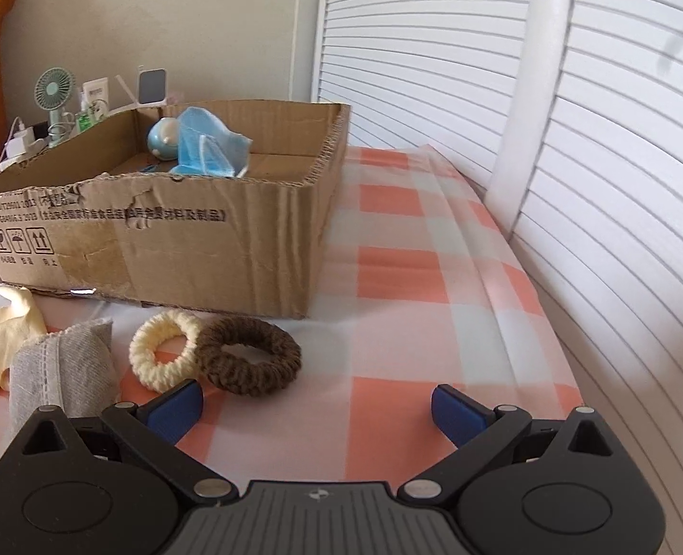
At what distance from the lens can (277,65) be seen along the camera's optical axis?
2.794ft

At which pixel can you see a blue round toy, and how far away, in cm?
(164, 138), 30.4 cm

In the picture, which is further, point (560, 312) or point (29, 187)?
point (560, 312)

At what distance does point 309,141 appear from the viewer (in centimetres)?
35.4

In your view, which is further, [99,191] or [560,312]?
[560,312]

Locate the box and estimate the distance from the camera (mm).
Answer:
[164,248], 152 mm

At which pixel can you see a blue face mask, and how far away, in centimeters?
(209,143), 20.0 centimeters

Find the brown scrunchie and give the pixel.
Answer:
[250, 355]

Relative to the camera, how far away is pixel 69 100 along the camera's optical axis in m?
0.551

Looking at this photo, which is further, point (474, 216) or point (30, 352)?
point (474, 216)

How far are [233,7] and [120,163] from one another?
2.286ft

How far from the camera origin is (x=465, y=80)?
39.3 centimetres

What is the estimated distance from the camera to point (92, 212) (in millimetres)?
141

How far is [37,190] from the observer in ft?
0.438

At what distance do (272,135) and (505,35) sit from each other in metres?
0.295

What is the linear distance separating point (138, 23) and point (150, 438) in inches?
39.75

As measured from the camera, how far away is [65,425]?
68 mm

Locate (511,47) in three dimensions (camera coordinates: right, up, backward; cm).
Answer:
(19.4, 26.2, -30.8)

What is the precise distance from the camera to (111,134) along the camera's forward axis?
299 millimetres

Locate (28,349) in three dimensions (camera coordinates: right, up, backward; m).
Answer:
(-0.155, -0.033, -0.123)

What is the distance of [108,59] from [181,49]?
202mm
